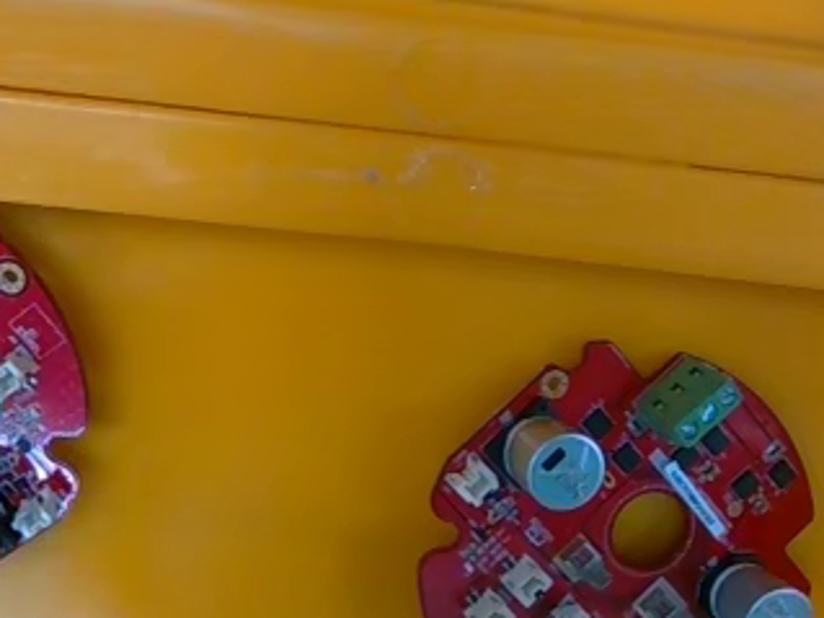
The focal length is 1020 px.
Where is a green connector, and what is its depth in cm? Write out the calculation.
Location: (690, 399)
Opposite edges: (656, 433), (720, 369)
Size in pixels = √((720 − 656)² + (433 − 369)²) = 91 px
Actual size ≈ 1.8 cm
Depth = focal length × actual size / size in pixels = 1020 × 1.8 / 91 = 20.2 cm
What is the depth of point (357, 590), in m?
0.235
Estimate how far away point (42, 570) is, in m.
0.232
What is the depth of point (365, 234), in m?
0.143
